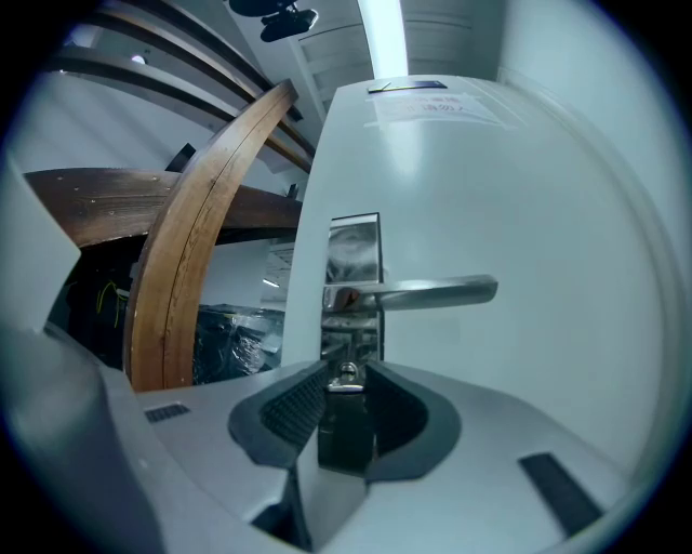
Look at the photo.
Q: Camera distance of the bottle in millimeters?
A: Not in frame.
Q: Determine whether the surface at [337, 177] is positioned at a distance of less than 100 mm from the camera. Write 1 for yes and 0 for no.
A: 0
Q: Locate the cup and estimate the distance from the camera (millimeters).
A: No cup in view.
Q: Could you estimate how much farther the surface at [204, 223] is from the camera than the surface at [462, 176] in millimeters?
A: 135 mm.
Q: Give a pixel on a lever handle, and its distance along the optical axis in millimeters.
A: [433, 292], 110 mm
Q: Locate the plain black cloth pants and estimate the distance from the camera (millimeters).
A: Plain black cloth pants not found.
